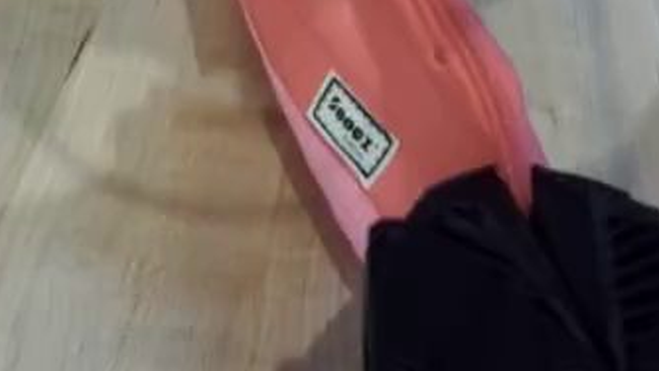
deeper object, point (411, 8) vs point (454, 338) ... point (411, 8)
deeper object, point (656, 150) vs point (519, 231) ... point (656, 150)
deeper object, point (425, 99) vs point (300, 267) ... point (300, 267)
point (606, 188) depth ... 180 mm
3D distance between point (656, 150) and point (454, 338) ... 239 mm
